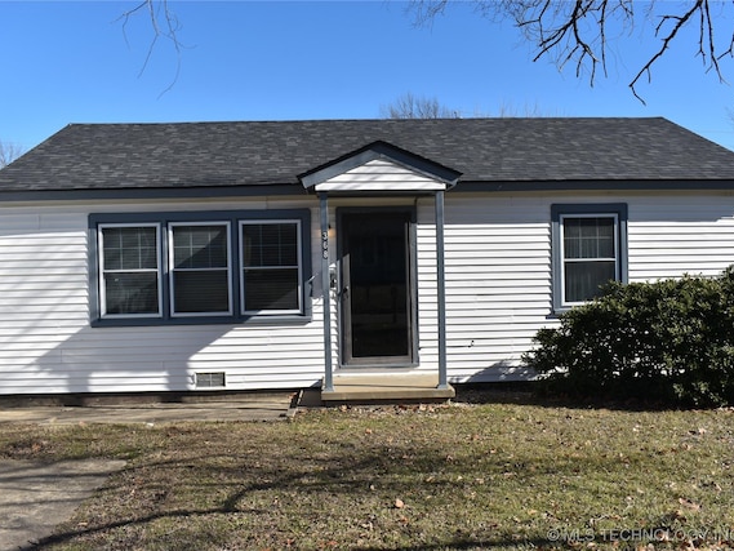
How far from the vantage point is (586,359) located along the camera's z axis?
7806 millimetres

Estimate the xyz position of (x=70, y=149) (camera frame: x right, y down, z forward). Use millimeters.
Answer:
(-4834, -2060, 10010)

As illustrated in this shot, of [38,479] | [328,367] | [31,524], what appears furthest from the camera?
[328,367]

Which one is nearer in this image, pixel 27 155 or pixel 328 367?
pixel 328 367

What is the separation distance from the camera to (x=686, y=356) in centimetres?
732

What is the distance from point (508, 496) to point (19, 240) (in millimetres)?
7576

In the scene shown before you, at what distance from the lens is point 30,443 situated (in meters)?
6.56

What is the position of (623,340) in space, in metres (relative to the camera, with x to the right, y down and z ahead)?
(3.21, 0.81, 7.64)

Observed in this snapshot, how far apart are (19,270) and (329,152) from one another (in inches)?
192

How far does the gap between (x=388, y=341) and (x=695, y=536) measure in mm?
5645

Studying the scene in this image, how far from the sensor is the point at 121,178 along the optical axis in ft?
28.9

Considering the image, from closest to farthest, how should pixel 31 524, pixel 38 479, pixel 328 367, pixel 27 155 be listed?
pixel 31 524
pixel 38 479
pixel 328 367
pixel 27 155

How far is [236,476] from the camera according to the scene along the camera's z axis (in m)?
5.12

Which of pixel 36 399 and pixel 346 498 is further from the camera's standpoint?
pixel 36 399

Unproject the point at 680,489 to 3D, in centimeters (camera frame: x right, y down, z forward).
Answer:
(235, 161, 459)

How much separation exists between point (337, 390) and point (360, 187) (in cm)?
266

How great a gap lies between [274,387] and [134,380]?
78.1 inches

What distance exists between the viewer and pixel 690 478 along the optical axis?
4854mm

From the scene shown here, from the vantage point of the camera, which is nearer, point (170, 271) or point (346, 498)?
point (346, 498)

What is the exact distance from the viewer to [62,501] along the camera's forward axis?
477 centimetres

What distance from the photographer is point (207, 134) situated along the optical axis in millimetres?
10742

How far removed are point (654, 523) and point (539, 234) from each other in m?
5.62

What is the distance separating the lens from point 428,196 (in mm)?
8902
